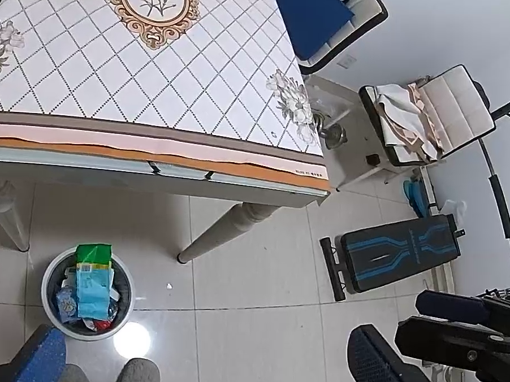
(1) Fingers open to 20 centimetres. Is the light blue packet near <94, 291> too wide for them?
(a) No
(b) Yes
Solution: a
(2) Looking through the camera, how would the light blue packet near <94, 291> have to move, left/right, up/down and forward/back, to end up at the round white trash bin near <48, 294>?
(a) left by 12.1 centimetres, down by 1.0 centimetres and back by 2.9 centimetres
(b) right by 12.1 centimetres, down by 1.0 centimetres and back by 2.9 centimetres
Solution: a
(3) where is the green packet near <94, 253> relative to the round white trash bin near <48, 294> in camera left/right, up/down, forward/back terms?
(a) right by 11.9 centimetres, up by 10.7 centimetres and forward by 4.4 centimetres
(b) left by 11.9 centimetres, down by 10.7 centimetres and forward by 4.4 centimetres
(c) right by 11.9 centimetres, down by 10.7 centimetres and forward by 4.4 centimetres
(d) left by 11.9 centimetres, up by 10.7 centimetres and forward by 4.4 centimetres
Solution: a
